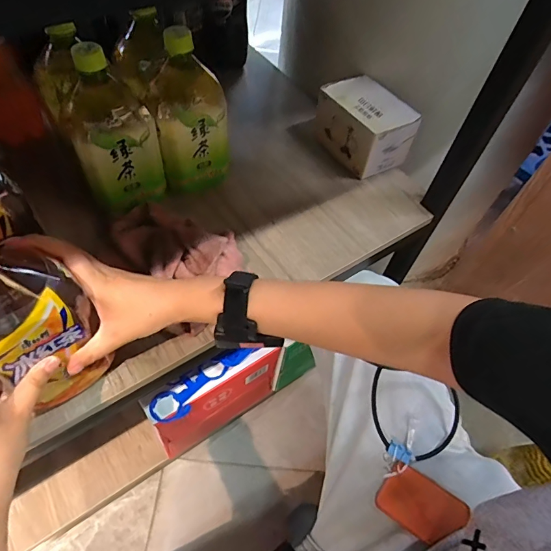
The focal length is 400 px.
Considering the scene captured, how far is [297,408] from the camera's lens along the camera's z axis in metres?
0.833

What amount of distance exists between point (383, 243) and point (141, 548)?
2.119ft

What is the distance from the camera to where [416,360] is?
0.996 feet

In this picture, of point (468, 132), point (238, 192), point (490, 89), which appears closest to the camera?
point (490, 89)

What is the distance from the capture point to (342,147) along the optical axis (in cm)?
62.1

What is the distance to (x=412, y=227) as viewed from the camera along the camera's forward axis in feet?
1.898

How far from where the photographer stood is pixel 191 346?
0.441 metres

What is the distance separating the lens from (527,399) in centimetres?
25.2

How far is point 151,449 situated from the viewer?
0.707 m

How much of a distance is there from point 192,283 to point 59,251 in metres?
0.111

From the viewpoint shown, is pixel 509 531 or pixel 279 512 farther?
pixel 279 512

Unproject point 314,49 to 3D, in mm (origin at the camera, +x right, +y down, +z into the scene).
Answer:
(69, -402, 706)

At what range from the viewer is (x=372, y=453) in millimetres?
448

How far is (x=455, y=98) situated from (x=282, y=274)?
361mm

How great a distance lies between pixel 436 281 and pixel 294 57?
2.097ft

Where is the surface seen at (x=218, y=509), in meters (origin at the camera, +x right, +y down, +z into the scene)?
(-0.103, 0.424, 0.722)

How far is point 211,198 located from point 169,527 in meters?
0.577

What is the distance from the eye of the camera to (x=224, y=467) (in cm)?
75.8

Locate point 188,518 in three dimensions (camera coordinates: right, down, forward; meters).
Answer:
(-0.156, 0.434, 0.710)

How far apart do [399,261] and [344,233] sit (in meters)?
0.183

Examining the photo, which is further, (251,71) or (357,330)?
(251,71)

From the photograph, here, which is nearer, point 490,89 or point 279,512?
point 490,89

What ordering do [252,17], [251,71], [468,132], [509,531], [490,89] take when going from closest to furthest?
[509,531] → [490,89] → [468,132] → [251,71] → [252,17]
